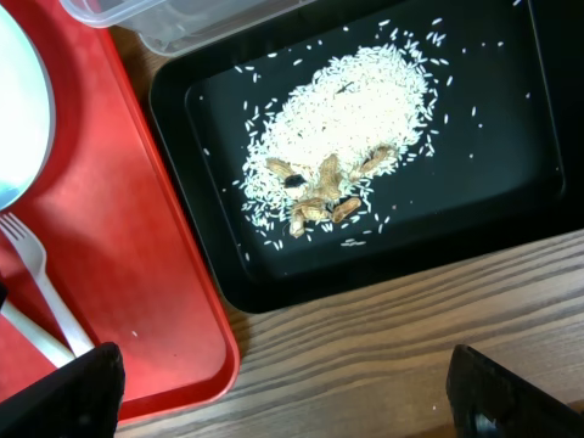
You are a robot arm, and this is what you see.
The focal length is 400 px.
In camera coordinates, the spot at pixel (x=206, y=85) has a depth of 0.293 m.
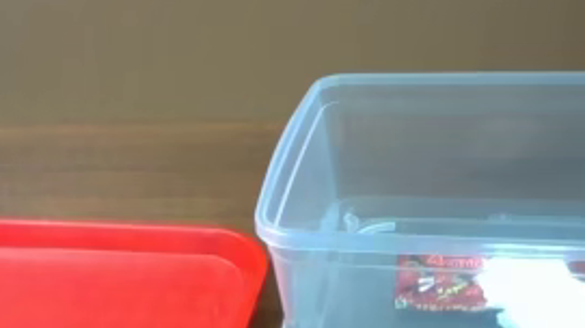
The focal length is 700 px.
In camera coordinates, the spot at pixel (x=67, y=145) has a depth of 0.630 m.
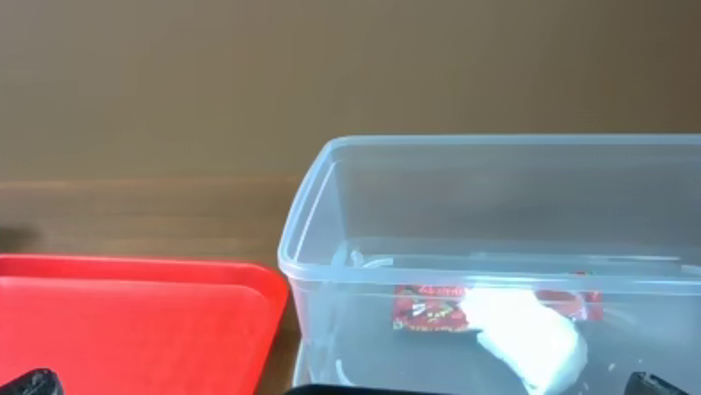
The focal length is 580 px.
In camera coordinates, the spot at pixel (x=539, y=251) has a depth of 0.458 m.
